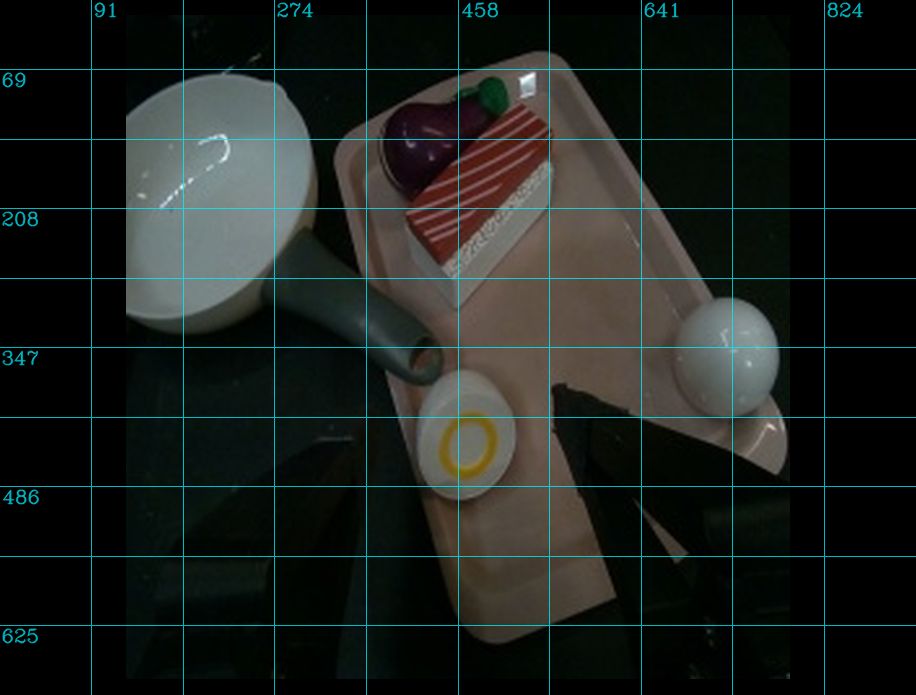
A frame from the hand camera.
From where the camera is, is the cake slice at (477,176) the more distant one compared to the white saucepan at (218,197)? No
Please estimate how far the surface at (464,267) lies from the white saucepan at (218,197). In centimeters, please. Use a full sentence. The vector from the surface at (464,267) to the white saucepan at (218,197) has a length of 14.7 cm.
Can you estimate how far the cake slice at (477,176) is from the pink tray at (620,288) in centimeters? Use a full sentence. distance from the pink tray at (620,288) to the cake slice at (477,176) is roughly 8.0 cm
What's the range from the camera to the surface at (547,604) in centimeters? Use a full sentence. The surface at (547,604) has a depth from the camera of 14.7 cm.
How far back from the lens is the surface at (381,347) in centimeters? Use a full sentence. In this image, the depth of the surface at (381,347) is roughly 16.7 cm.
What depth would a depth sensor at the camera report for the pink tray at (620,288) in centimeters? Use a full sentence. By my estimate, the pink tray at (620,288) is 19.8 cm from the camera.
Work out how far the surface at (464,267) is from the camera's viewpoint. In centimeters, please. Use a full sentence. The picture puts the surface at (464,267) at a depth of 18.7 cm.
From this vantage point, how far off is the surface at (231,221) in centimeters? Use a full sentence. The estimated depth of the surface at (231,221) from the camera is 22.0 cm.
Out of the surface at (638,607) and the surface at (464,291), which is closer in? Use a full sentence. Of the surface at (638,607) and the surface at (464,291), nearest the camera position is the surface at (638,607).
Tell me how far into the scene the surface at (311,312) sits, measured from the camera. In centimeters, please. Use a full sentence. Along the camera's viewing axis, the surface at (311,312) is 17.9 cm out.
